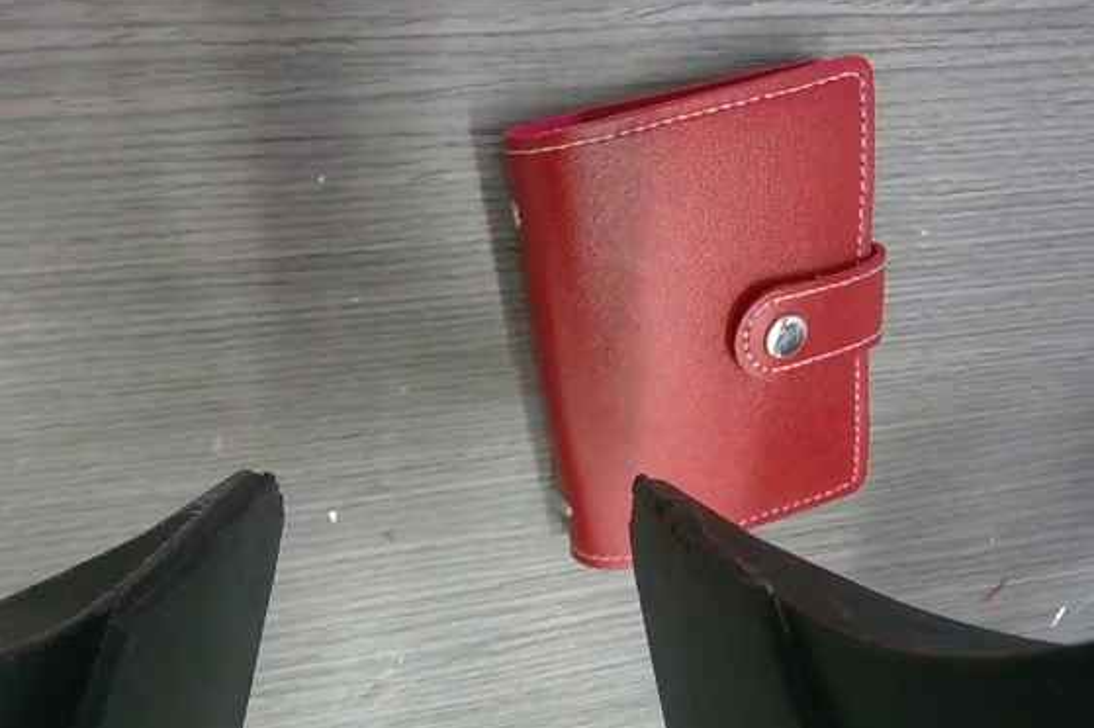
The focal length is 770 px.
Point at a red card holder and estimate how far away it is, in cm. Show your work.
Position in the image: (705, 265)
Edge pixels: (537, 343), (883, 287)
Apparent size = √((883 − 537)² + (343 − 287)²) = 351 px
Real size ≈ 7.7 cm
Depth = focal length × real size / apparent size = 770 × 7.7 / 351 = 16.9 cm
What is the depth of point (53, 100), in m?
0.14
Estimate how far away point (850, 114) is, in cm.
15.2
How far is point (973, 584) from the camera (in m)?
0.24
